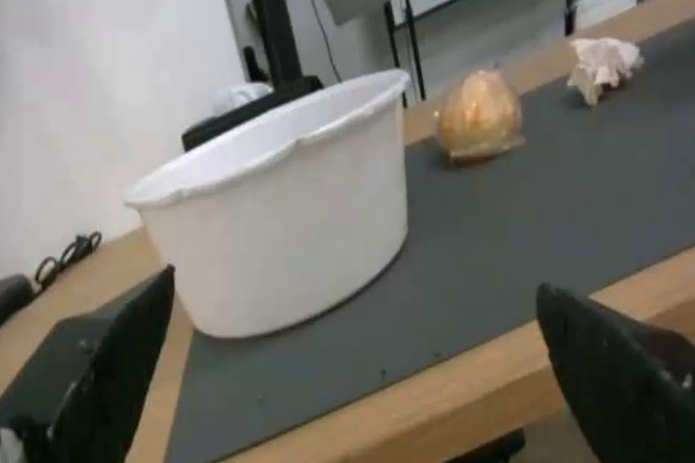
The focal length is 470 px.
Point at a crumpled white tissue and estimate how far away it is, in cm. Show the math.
Location: (605, 65)
Opposite edges: (571, 70), (633, 74)
Size in pixels = sqrt((633 - 571)^2 + (74 - 70)^2) = 62 px
True size ≈ 6.1 cm
Distance = focal length * true size / size in pixels = 470 * 6.1 / 62 = 46.2 cm
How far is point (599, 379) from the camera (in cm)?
10.0
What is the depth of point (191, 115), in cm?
79.9
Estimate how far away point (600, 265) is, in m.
0.27
